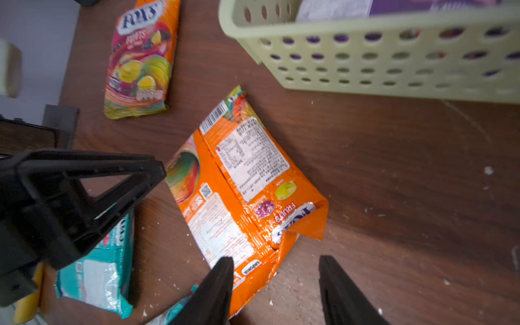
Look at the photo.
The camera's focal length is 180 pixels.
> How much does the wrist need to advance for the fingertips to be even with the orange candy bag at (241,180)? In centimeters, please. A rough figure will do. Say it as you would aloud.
Nine centimetres
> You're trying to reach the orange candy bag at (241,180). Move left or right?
Left
